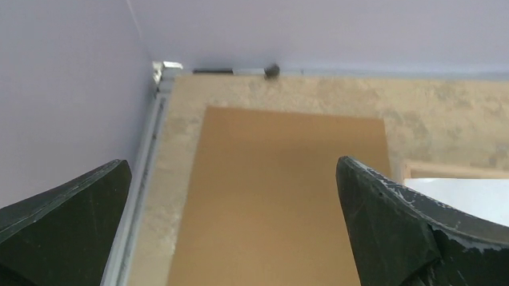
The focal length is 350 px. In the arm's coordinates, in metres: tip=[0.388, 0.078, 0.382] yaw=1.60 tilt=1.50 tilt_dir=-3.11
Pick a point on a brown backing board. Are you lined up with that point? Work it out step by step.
Brown backing board: at (263, 240)
Spot straight below the gripper: below the picture
Offset right in the picture ~ 0.014 m
Offset up in the picture ~ 0.076 m
Picture right, in the arm's axes = (cos(yaw), sin(yaw)) = (cos(1.60), sin(1.60)) = (-0.029, 1.000)
Picture up, in the arm's axes = (-sin(yaw), cos(yaw)) = (-1.000, -0.029)
Move = offset right * picture right + offset up * picture up = 0.014 * (-0.029, 1.000) + 0.076 * (-1.000, -0.029) = (-0.076, 0.012) m
New position = tip + move = (0.388, 0.078) + (-0.076, 0.012) = (0.312, 0.090) m
Distance to move = sqrt((-0.076)**2 + 0.012**2) = 0.077 m
Lined up (within 0.02 m)? 0.077 >= 0.02, so no
